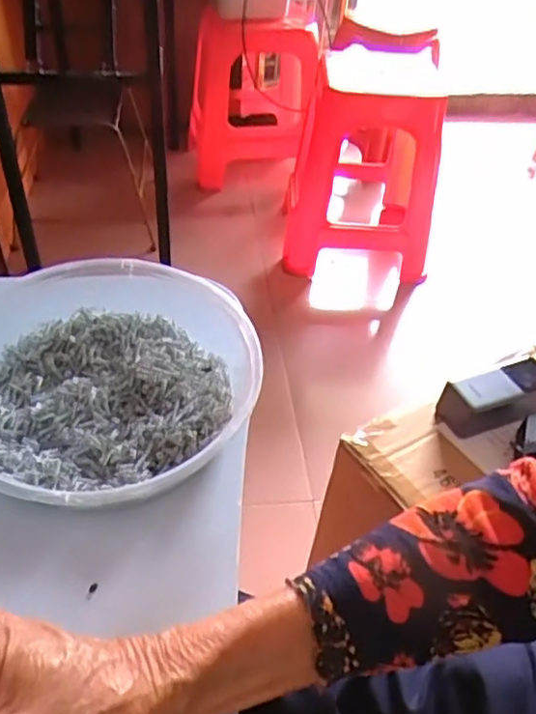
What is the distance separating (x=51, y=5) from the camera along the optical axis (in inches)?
68.50

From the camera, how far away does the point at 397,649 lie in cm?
28.2

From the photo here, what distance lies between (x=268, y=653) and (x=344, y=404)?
4.663 feet

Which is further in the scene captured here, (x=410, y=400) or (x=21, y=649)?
(x=410, y=400)

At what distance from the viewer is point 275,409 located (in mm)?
1468

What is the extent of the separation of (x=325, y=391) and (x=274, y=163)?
82.6cm

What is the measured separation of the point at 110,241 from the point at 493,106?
5.478ft

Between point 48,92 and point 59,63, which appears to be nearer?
point 48,92

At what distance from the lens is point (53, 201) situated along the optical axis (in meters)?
1.693

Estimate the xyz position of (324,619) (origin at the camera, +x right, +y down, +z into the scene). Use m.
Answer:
(0.024, 0.112, 0.264)

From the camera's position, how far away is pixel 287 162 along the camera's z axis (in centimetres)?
201.8

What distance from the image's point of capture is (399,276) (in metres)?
1.698

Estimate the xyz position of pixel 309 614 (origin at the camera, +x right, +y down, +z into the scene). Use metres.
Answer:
(0.018, 0.110, 0.263)

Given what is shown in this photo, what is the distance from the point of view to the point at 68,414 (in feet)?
1.220

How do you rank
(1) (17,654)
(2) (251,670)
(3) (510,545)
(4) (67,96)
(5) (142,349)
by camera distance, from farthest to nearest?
1. (4) (67,96)
2. (5) (142,349)
3. (3) (510,545)
4. (2) (251,670)
5. (1) (17,654)

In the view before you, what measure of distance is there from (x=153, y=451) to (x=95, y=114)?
1.411 m

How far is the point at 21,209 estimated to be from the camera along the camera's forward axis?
1.581m

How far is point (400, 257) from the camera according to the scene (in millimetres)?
1659

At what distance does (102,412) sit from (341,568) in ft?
0.568

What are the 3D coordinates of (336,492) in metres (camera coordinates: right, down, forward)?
(0.082, 0.163, 0.748)

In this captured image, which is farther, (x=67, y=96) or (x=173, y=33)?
(x=173, y=33)

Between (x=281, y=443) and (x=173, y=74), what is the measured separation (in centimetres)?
138.2

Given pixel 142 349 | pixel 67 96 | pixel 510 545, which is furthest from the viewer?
pixel 67 96
